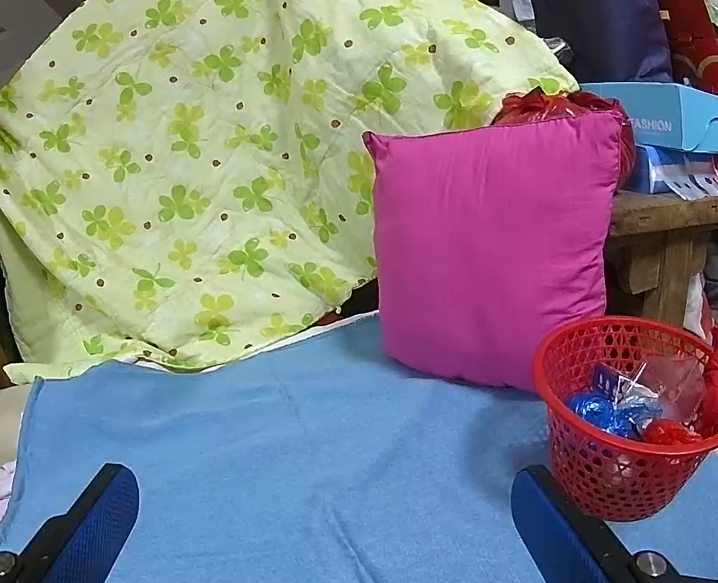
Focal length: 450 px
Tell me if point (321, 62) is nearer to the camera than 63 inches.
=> yes
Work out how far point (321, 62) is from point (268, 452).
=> approx. 30.9 inches
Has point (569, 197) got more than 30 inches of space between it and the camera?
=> no
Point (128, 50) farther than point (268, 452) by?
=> approx. 15.3 inches
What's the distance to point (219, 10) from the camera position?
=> approx. 40.2 inches
